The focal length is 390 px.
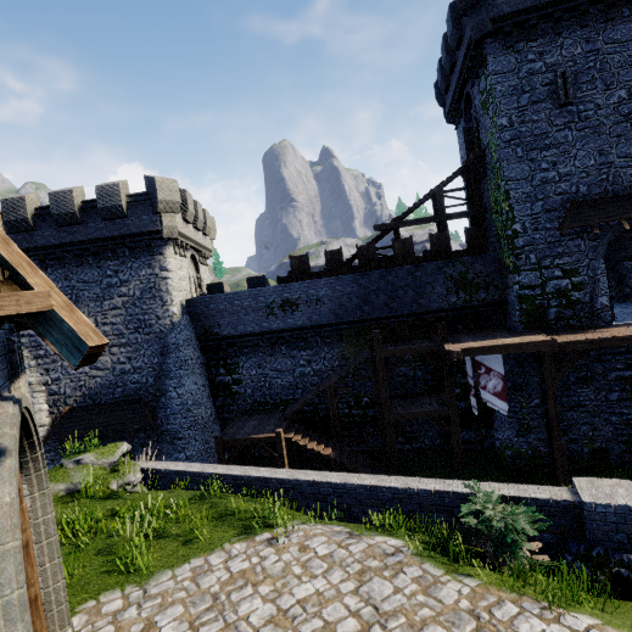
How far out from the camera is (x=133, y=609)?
629cm

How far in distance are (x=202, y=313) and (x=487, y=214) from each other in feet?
57.0

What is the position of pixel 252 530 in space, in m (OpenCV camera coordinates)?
(-1.34, 4.46, 8.18)

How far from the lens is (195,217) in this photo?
25536 mm

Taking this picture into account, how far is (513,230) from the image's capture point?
1881 cm

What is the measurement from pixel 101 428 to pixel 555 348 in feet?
72.7

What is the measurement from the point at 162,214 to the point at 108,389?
10229 mm

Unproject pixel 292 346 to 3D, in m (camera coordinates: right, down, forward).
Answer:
(-1.43, 1.77, 23.02)

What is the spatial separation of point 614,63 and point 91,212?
25.9 metres

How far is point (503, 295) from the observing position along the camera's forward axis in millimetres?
21026

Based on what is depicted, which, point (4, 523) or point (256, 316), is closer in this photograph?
point (4, 523)

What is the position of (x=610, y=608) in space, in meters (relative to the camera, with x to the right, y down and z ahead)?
(4.83, 4.81, 6.82)

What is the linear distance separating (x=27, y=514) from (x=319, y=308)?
17450mm

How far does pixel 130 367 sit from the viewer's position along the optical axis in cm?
2154

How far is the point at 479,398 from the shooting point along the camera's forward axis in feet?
72.3

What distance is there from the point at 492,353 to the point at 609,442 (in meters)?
6.81

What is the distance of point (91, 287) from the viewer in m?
21.2

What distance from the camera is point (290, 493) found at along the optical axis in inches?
380

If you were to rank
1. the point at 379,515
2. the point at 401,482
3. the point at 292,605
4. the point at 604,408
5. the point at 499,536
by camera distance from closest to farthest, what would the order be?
the point at 292,605 < the point at 499,536 < the point at 379,515 < the point at 401,482 < the point at 604,408

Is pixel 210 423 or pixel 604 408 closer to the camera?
pixel 604 408

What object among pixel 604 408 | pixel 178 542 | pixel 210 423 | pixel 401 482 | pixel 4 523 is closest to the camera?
pixel 4 523

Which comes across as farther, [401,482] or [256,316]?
[256,316]

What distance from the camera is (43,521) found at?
19.2ft
